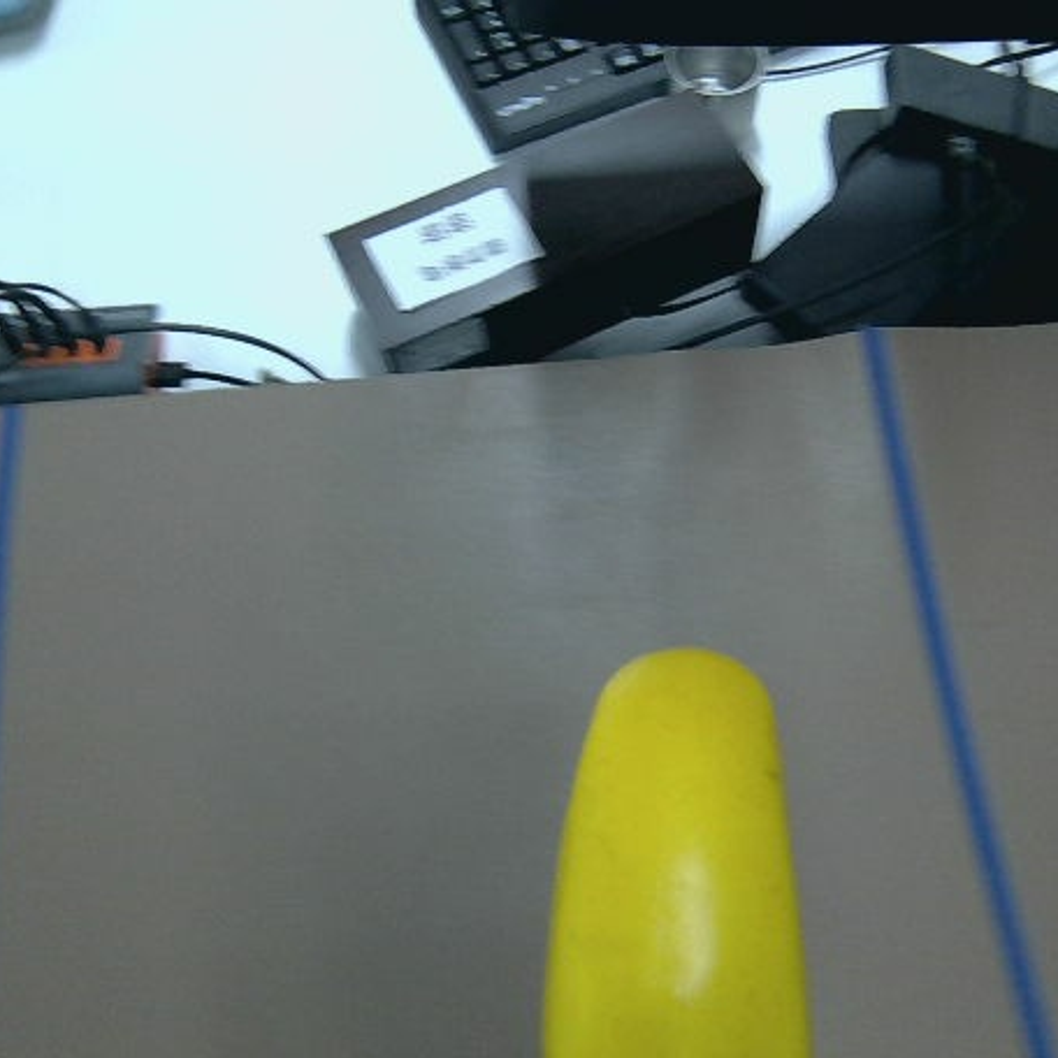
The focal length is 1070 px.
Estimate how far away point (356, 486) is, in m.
0.516
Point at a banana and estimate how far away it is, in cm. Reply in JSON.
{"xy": [678, 998], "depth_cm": 14.4}
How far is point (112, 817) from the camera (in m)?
0.488
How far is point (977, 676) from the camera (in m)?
0.423
